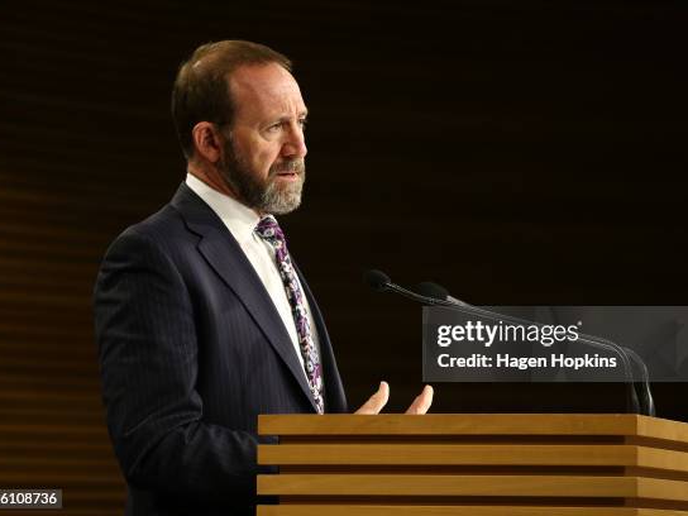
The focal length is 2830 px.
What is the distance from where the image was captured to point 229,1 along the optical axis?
36.2ft

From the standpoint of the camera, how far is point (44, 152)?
419 inches

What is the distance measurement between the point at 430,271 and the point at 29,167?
1594 mm

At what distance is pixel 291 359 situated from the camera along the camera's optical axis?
201 inches

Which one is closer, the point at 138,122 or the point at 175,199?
the point at 175,199

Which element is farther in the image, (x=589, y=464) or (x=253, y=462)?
(x=253, y=462)

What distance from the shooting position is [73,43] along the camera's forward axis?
1079 centimetres

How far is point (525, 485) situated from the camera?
3.84m

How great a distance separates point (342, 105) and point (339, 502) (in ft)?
23.7

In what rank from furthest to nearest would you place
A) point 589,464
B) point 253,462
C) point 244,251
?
1. point 244,251
2. point 253,462
3. point 589,464

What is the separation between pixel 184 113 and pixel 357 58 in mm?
5491

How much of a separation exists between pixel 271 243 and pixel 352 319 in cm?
543

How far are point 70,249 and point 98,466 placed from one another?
2.71 ft

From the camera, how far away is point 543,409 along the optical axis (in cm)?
1086

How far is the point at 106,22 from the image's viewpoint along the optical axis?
1089 cm

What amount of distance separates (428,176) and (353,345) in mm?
727

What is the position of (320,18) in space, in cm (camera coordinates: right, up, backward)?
(-9, 95, -1120)

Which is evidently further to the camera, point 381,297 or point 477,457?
point 381,297

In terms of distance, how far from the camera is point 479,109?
1113cm

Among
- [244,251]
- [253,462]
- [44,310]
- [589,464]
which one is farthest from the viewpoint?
[44,310]

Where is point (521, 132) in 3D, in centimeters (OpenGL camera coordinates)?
(70, 49, -1111)

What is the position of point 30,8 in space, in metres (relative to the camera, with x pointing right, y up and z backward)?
(-1.19, 0.95, -10.76)

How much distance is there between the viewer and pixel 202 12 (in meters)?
11.0
